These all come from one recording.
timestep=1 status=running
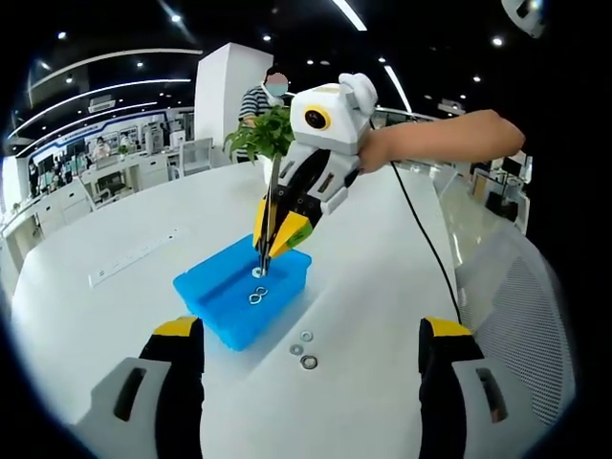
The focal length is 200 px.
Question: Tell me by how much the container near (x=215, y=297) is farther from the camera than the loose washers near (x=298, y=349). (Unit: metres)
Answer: Depth difference is 0.055 m.

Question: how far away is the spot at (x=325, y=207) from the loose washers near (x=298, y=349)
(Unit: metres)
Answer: 0.167 m

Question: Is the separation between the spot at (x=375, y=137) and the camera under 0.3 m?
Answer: Yes

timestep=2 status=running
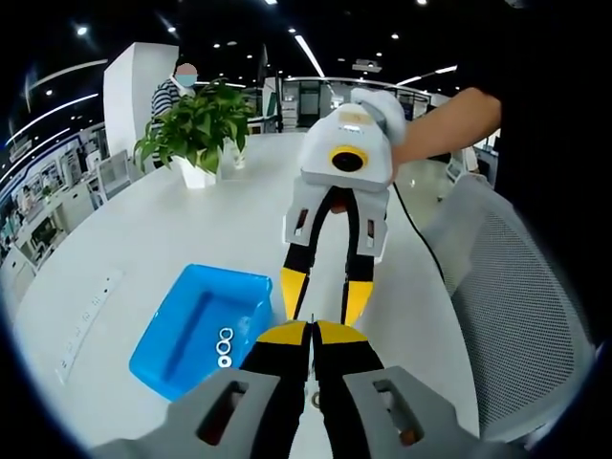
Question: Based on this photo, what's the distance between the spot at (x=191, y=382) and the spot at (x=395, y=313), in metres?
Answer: Estimated: 0.265 m.

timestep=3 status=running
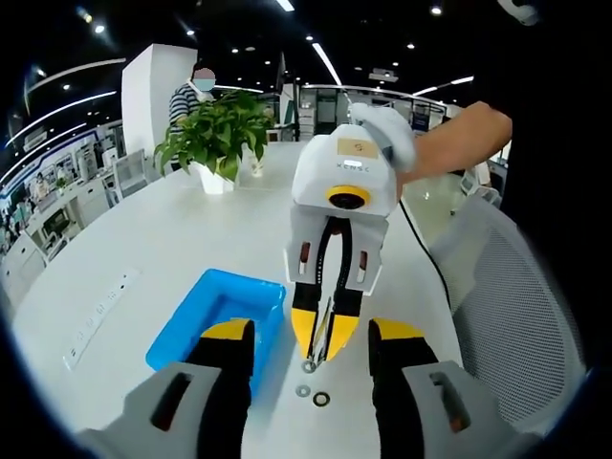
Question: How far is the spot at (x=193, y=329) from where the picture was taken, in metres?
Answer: Maybe 0.215 m.

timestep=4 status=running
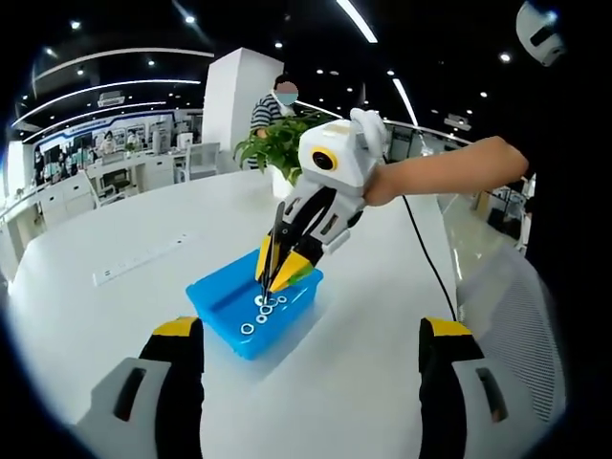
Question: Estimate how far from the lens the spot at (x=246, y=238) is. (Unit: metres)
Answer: That's 0.467 m.

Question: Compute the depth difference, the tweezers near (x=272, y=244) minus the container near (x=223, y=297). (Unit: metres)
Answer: Estimated -0.075 m.

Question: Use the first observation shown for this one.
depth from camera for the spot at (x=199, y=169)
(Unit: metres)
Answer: I'd estimate 2.202 m.

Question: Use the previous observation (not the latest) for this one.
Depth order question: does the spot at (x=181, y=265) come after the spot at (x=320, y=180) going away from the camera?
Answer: Yes

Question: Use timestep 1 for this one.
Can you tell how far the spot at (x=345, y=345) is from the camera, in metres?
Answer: 0.217 m from the camera.

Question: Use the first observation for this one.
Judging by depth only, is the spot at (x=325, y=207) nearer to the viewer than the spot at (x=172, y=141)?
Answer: Yes

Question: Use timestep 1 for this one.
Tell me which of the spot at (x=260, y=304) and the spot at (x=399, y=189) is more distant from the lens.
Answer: The spot at (x=399, y=189), it's more distant.

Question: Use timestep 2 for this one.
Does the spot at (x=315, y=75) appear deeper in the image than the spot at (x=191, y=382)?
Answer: Yes

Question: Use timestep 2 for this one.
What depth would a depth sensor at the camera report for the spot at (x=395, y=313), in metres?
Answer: Roughly 0.232 m from the viewpoint.

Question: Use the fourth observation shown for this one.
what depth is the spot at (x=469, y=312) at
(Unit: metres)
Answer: Its depth is about 0.279 m.

